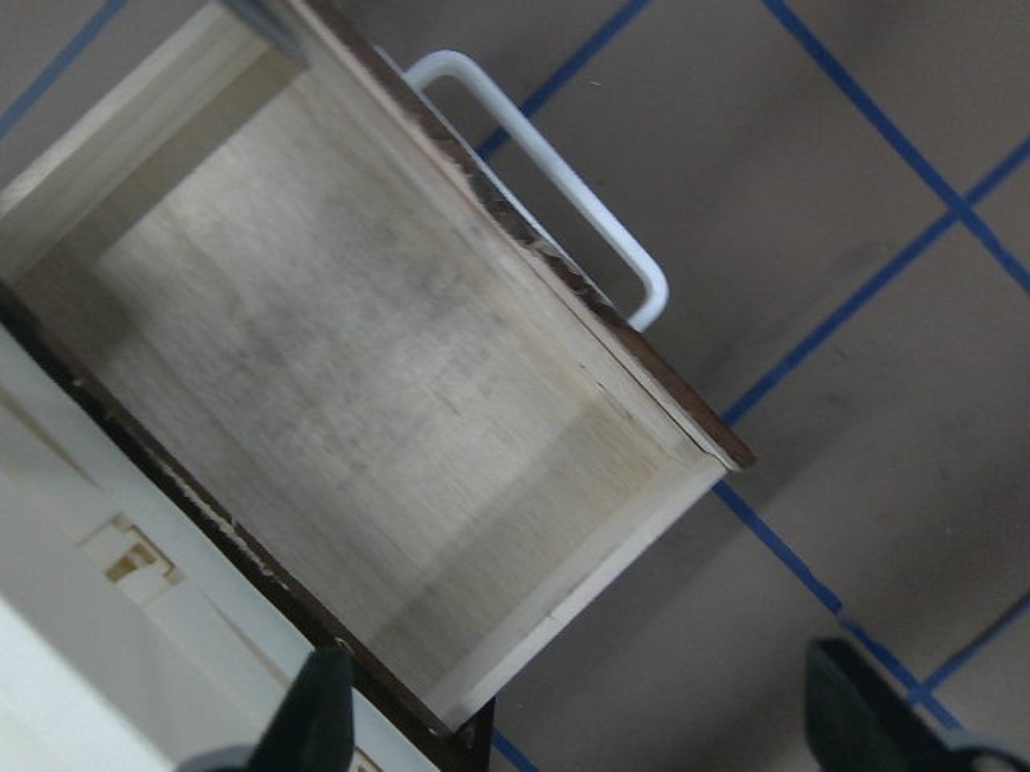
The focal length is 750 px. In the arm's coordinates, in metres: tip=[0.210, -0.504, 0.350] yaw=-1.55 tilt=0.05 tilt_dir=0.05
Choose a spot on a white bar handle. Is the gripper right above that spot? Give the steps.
White bar handle: pixel (438, 65)
Where the gripper would land: (546, 476)
Offset right in the image ≈ -0.046 m
Offset up in the image ≈ 0.200 m
Image right, in the arm's axes = (cos(yaw), sin(yaw)) = (cos(-1.55), sin(-1.55)) = (0.021, -1.000)
Image up, in the arm's axes = (-sin(yaw), cos(yaw)) = (1.000, 0.021)
Move = offset right · image right + offset up · image up = -0.046 · (0.021, -1.000) + 0.200 · (1.000, 0.021) = (0.199, 0.050) m
Goal = tip + move = (0.210, -0.504) + (0.199, 0.050) = (0.409, -0.454) m
Length of the move = √(0.199² + 0.050²) = 0.205 m
Lined up (within 0.02 m)? 0.205 ≥ 0.02, so no
